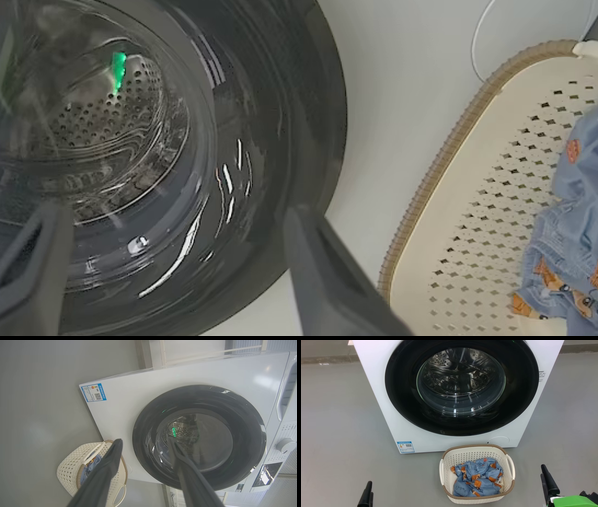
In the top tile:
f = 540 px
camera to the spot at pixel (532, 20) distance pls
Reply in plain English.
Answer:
The depth is 46.3 centimetres.
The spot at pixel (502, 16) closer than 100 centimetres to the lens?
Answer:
yes
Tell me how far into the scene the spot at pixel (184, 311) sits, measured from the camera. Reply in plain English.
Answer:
Estimated at 49.4 centimetres.
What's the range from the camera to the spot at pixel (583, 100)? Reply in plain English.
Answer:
Around 44.1 centimetres.
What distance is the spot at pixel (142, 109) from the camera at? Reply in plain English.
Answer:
About 43.5 centimetres.
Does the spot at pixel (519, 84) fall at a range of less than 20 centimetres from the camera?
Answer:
no
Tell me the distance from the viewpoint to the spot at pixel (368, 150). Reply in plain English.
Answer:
Looks like 48.8 centimetres.
